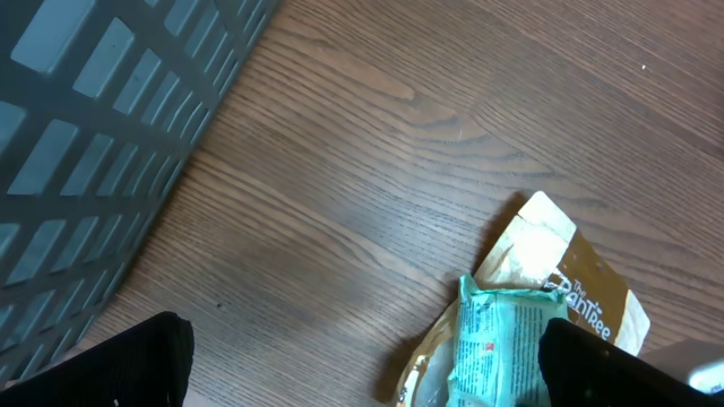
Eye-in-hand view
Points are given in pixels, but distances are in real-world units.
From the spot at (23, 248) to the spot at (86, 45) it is 8 cm.
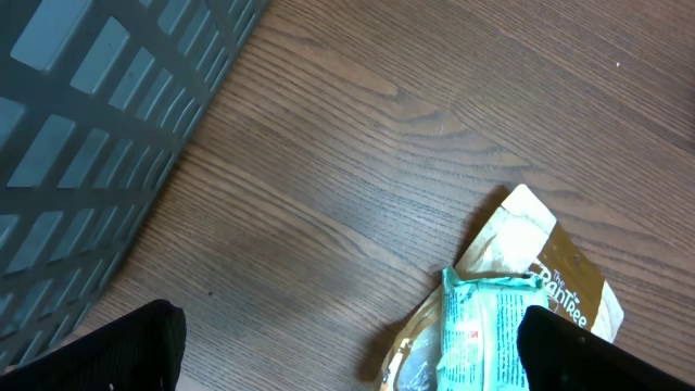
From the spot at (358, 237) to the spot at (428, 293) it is 7 cm.
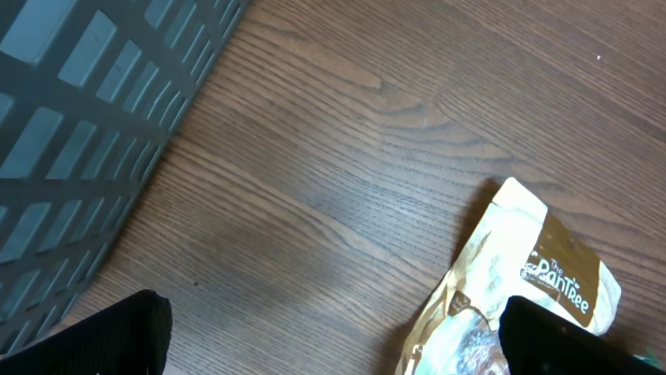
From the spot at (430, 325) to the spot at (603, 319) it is 14 cm.
